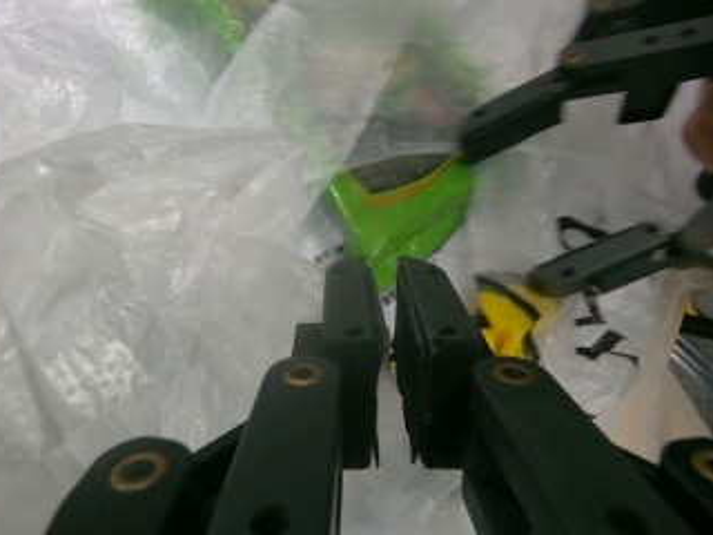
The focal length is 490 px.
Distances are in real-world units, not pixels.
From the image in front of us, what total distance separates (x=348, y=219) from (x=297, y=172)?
0.078 feet

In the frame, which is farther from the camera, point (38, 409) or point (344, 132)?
point (344, 132)

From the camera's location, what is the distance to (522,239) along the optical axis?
208 millimetres

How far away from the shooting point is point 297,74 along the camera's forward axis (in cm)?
17.6

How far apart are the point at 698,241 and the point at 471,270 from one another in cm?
7.3

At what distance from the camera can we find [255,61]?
0.560 ft

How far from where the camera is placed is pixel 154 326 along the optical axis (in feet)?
0.392

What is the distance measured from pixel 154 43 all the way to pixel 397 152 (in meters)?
0.096

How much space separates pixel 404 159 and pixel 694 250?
9.6 cm

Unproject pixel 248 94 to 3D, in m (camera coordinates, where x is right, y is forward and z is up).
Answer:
(-0.038, 0.169, 0.061)

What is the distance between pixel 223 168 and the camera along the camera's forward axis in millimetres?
155

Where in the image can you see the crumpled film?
(85, 277)

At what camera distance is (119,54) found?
16.5 centimetres

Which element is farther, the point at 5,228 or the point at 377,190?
the point at 377,190

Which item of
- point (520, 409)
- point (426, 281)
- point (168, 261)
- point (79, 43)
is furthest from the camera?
point (79, 43)

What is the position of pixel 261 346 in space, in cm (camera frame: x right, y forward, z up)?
(-2.6, 13.4, -2.2)

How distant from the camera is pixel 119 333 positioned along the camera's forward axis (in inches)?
4.44

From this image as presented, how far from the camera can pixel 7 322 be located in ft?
0.325
